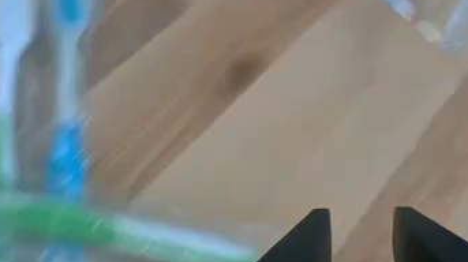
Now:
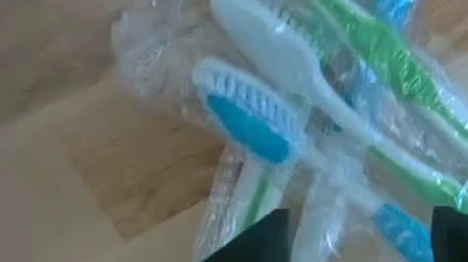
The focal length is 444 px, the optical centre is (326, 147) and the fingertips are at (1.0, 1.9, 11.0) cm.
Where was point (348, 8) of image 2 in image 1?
[8, 202]
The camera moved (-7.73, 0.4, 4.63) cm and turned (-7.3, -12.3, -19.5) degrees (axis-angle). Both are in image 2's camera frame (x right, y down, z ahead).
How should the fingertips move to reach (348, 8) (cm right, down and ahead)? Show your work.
Match in image 1: (8, 202)
Lens distortion: small
Corrected for the turn = (8, 202) rotated by (7.3, 12.3, 19.5) degrees = (141, 61)
Shift in x = 141 − 348 = -207 px
Pixels from centre = 141 − 326 = -185 px
Depth = (focal length × move right − pixels from centre × move ahead) ÷ shift = (444 × (-7.73) − (-185) × 4.63) ÷ (-207) = (-3432.12 − (-856.55)) ÷ (-207) = -2575.57 ÷ (-207) = 12.4 cm
Right of the camera = (x − centre x) × depth ÷ focal length = (348 − 326) × 12.4 ÷ 444 = 0.6 cm
Down from the camera = (y − centre y) × depth ÷ focal length = (8 − 147) × 12.4 ÷ 444 = -3.9 cm
Offset = (right, down, depth) − fingertips = (0.6, -3.9, 12.4) − (1.0, 1.9, 11.0) = (-0.4, -5.8, 1.4) cm
If I closed now, would that point be between the fingertips? no
